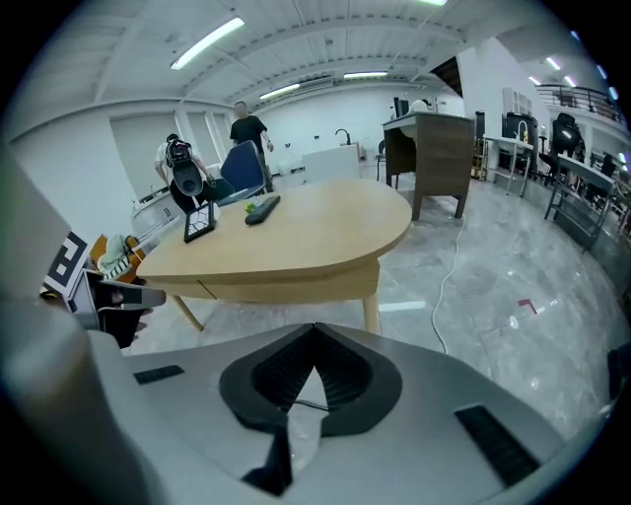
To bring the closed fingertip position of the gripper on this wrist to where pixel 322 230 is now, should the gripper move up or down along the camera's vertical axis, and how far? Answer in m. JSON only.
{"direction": "up", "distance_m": 0.089}

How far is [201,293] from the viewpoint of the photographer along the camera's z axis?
0.347 metres

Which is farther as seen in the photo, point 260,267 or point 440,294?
point 440,294

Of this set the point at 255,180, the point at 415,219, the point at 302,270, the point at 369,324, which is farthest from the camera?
the point at 255,180

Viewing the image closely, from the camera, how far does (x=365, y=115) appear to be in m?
3.564

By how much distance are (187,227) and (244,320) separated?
484 mm

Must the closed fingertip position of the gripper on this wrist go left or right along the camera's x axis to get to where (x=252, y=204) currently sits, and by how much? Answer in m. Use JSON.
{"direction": "left", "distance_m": 0.170}

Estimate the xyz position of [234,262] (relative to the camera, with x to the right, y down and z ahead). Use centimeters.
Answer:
(-13.5, 2.1, 23.5)

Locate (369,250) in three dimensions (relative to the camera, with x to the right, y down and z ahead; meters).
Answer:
(0.074, -0.001, 0.189)

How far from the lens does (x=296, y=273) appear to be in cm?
19.6

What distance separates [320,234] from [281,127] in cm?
582.4

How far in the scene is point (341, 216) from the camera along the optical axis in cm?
28.1

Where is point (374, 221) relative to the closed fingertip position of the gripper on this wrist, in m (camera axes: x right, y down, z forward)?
(0.112, -0.104, 0.137)

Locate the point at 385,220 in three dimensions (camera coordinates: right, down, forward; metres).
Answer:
(0.125, -0.052, 0.238)

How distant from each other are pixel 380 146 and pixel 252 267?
2.069 m

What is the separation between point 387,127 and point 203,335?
2095 millimetres

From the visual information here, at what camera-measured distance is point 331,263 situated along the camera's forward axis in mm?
185

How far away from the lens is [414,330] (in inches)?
17.59

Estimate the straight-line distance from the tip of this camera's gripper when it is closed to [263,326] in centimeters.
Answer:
61.0

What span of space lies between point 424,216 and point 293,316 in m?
1.208

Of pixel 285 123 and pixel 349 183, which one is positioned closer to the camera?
pixel 349 183

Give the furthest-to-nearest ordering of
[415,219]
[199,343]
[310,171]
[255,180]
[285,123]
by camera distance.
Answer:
1. [285,123]
2. [310,171]
3. [255,180]
4. [415,219]
5. [199,343]

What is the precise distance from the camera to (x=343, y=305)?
61.3 cm

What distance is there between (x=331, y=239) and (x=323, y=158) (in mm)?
1994

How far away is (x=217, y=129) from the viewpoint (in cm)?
302.7

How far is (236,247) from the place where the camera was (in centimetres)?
28.0

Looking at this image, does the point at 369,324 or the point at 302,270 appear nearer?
the point at 302,270
